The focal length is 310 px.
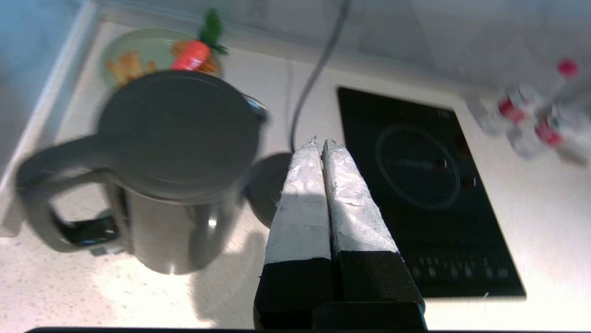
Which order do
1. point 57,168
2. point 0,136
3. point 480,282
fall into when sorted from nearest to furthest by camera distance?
point 57,168
point 0,136
point 480,282

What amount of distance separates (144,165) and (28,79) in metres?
0.30

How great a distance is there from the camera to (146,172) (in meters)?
0.24

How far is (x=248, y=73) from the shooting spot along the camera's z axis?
633 millimetres

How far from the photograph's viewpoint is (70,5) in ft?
1.64

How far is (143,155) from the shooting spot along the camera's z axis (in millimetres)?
247

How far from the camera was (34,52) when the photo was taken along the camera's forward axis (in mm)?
414

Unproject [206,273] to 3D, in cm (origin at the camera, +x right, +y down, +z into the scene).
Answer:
(-11.9, 14.5, 42.0)

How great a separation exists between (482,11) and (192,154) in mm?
644

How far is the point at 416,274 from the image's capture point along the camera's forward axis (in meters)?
0.51

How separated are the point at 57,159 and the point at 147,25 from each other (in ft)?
1.41

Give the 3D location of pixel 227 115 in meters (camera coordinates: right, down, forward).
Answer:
(-0.063, -0.046, 0.289)

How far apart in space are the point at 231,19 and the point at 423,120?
1.583ft

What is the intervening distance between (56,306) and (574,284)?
33.16 inches

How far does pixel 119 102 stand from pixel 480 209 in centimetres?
65.4

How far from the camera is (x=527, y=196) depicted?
2.300 ft

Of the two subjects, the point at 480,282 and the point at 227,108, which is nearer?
the point at 227,108

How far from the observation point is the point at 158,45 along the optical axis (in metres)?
0.58

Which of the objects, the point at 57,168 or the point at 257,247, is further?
the point at 257,247

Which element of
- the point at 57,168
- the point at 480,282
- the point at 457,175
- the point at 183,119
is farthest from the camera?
the point at 457,175

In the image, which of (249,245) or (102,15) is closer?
(249,245)

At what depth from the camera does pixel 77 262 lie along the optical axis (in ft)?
1.26

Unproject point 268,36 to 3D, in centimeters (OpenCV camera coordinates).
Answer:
(-5.1, -24.6, 59.7)
